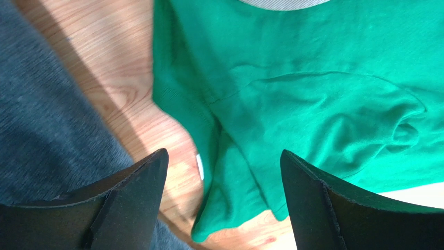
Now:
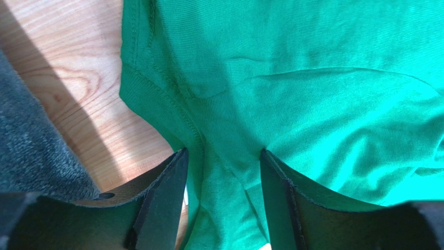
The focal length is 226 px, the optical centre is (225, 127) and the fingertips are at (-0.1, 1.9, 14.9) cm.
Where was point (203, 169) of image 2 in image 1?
[218, 154]
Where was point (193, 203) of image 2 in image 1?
[207, 179]
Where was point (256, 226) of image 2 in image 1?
[258, 195]
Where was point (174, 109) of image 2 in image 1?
[195, 109]
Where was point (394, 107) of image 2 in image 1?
[363, 98]
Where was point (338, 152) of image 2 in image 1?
[322, 133]
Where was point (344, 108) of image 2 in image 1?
[323, 100]
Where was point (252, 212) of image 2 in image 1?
[256, 185]
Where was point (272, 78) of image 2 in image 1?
[268, 81]
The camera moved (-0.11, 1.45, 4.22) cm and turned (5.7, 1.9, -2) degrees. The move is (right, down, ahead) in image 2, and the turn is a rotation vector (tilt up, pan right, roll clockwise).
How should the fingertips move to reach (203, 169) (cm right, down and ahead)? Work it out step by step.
Match in image 1: (218, 154)
Lens distortion: small
Without the rotation = (218, 154) rotated by (-5.7, -1.9, 2) degrees = (209, 177)
Shift in y = 177 − 169 = 8 px, too small to triangulate
Depth by eye ≈ 15.3 cm
Right of the camera = (x − centre x) × depth ÷ focal length = (203 − 225) × 15.3 ÷ 226 = -1.5 cm
Down from the camera = (y − centre y) × depth ÷ focal length = (169 − 127) × 15.3 ÷ 226 = 2.8 cm
From the fingertips = (right, down, depth) − fingertips = (-1.5, 2.8, 15.3) − (-0.1, 1.9, 14.9) = (-1.4, 0.9, 0.4) cm
Is that point where the fingertips would close? yes
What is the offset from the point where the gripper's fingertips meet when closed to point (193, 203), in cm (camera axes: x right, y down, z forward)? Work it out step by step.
Match in image 1: (207, 179)
Lens distortion: small
Without the rotation = (207, 179) rotated by (-5.7, -1.9, 2) degrees = (197, 203)
Shift in x = 197 − 193 = 4 px, too small to triangulate
Depth by eye ≈ 17.0 cm
Right of the camera = (x − centre x) × depth ÷ focal length = (193 − 225) × 17.0 ÷ 226 = -2.4 cm
Down from the camera = (y − centre y) × depth ÷ focal length = (203 − 127) × 17.0 ÷ 226 = 5.7 cm
From the fingertips = (right, down, depth) − fingertips = (-2.4, 5.7, 17.0) − (-0.1, 1.9, 14.9) = (-2.3, 3.8, 2.1) cm
Is that point where the fingertips would close? no
